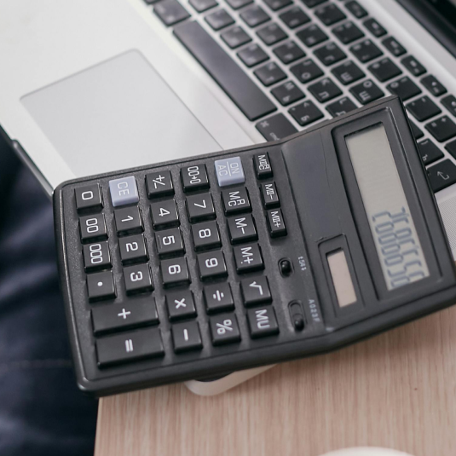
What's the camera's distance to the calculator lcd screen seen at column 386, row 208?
approximately 48.4 cm
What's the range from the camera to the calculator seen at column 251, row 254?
approximately 48.5 cm
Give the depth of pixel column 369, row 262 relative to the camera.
approximately 47.5 cm
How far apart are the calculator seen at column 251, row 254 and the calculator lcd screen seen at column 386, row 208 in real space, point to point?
approximately 7.2 cm
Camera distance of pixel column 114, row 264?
approximately 48.0 cm
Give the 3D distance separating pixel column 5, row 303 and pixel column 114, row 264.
approximately 21.3 cm
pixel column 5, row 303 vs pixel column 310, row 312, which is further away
pixel column 5, row 303
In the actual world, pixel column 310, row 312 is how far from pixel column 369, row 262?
approximately 3.8 cm
